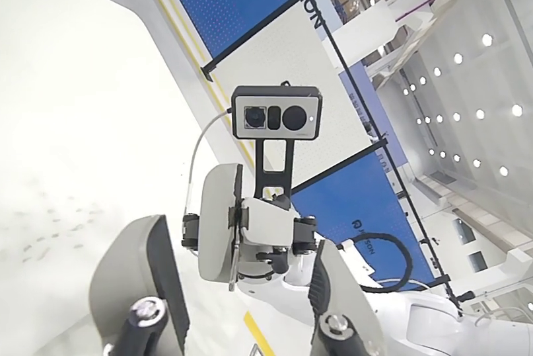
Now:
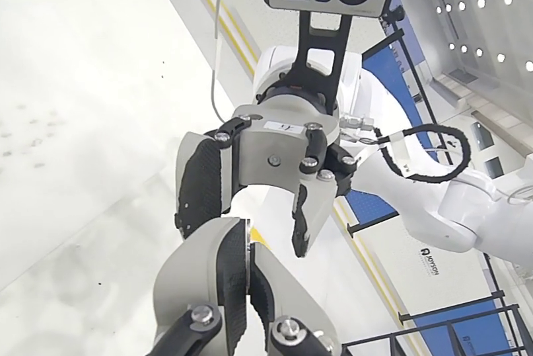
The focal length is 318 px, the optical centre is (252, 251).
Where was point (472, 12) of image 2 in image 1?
[449, 124]
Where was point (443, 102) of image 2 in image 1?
[425, 200]
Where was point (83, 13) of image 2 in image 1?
[125, 124]
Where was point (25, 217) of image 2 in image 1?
[61, 289]
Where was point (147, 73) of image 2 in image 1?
[170, 172]
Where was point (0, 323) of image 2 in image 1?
out of view
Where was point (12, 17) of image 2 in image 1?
[72, 126]
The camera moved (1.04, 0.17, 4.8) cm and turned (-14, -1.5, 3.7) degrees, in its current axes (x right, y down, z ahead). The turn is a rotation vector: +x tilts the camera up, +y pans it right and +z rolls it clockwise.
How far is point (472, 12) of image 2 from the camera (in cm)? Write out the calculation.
Match in image 1: (449, 124)
Lens distortion: too large to triangulate
Depth ≈ 532.1 cm
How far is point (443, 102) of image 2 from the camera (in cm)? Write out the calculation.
Match in image 1: (425, 200)
Lens distortion: too large to triangulate
Depth ≈ 578.9 cm
